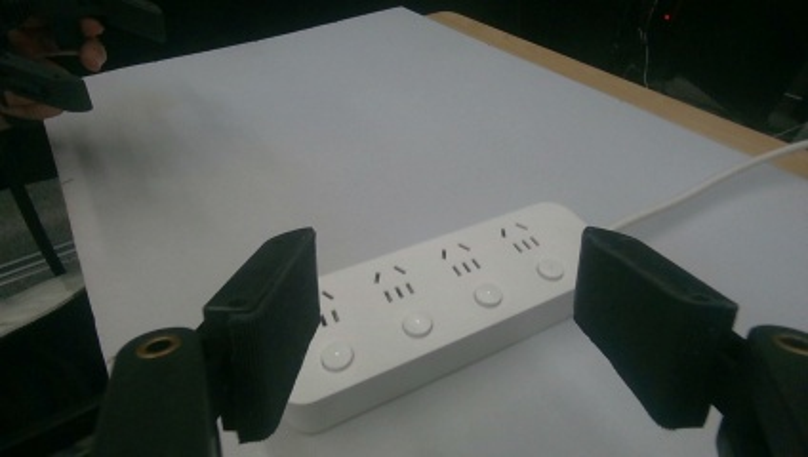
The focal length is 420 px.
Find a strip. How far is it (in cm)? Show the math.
Pixel: (448, 286)
Opposite edges: (404, 249), (456, 366)
Size in pixels = √((456 − 404)² + (366 − 249)²) = 128 px
Real size ≈ 7.0 cm
Distance from the camera = focal length × real size ÷ size in pixels = 420 × 7.0 ÷ 128 = 23.0 cm
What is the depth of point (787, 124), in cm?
142.8
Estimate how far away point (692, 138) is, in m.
0.388
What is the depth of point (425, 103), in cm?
43.4
